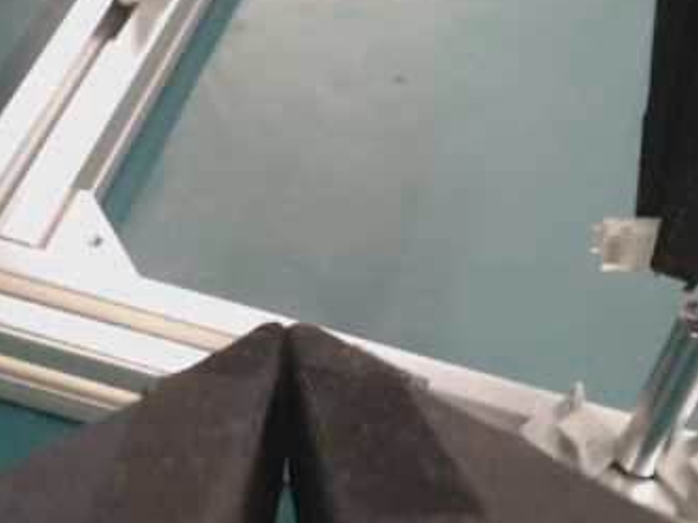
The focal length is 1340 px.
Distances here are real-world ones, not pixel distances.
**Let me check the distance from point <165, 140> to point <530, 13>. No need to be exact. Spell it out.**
Fifteen centimetres.

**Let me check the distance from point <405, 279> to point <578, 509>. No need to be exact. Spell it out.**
Thirty-two centimetres.

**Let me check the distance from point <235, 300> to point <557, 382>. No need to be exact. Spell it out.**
Nine centimetres.

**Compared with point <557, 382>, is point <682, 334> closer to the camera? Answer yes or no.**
Yes.

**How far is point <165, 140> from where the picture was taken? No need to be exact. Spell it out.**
Forty-three centimetres.

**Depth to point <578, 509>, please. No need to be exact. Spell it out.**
Nine centimetres.

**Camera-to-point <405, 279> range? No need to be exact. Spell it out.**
Forty centimetres.

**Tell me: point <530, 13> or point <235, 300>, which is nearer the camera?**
Point <235, 300>.

